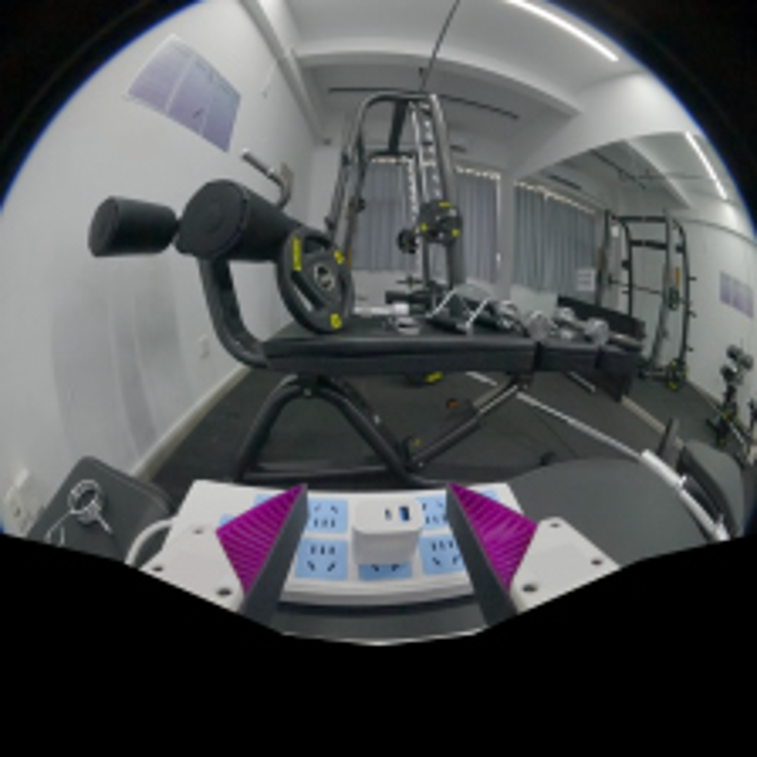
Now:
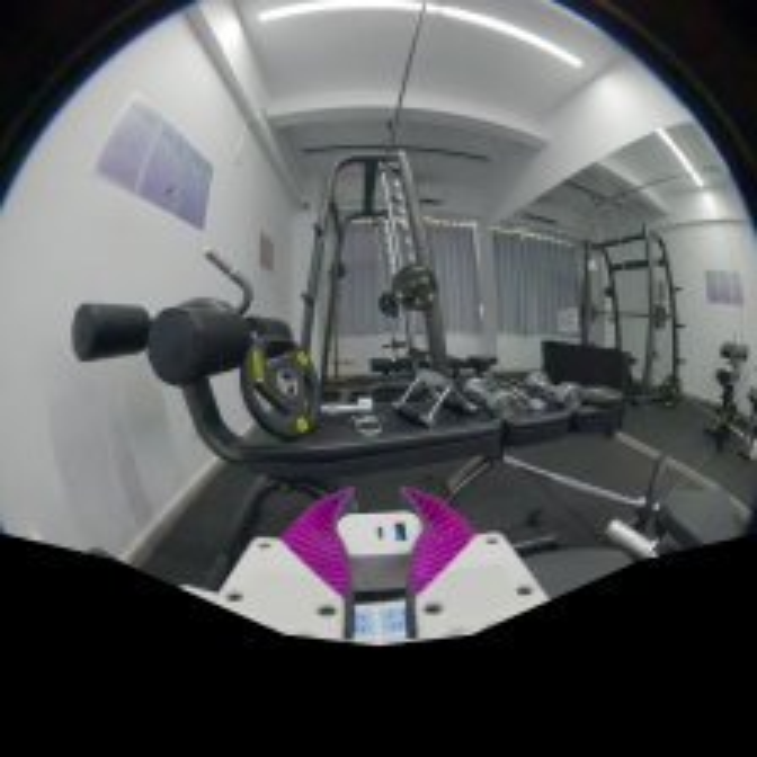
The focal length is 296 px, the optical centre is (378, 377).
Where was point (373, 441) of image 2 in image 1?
[411, 339]
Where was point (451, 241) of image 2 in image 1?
[473, 190]
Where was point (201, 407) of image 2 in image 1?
[222, 307]
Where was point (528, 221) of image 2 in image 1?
[552, 181]
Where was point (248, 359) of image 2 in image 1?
[287, 247]
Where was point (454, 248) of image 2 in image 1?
[476, 197]
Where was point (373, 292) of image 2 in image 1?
[391, 229]
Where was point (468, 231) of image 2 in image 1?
[491, 182]
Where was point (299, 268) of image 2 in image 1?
[316, 201]
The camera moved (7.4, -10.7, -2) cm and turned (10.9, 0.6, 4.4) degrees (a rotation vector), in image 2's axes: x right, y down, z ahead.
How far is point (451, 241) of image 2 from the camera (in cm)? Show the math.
Match in image 1: (473, 190)
Lens distortion: too large to triangulate
Depth by eye ≈ 423.3 cm
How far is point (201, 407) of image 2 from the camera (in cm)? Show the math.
Match in image 1: (222, 307)
Lens distortion: too large to triangulate
Depth by eye ≈ 73.0 cm
